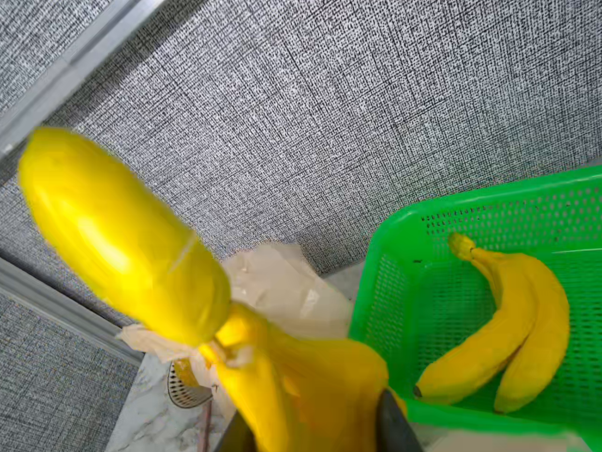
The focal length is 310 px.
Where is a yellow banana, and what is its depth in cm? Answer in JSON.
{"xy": [534, 365], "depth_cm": 29.4}
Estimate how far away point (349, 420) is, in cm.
8.3
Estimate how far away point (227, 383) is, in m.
0.07
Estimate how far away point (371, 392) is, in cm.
8.7
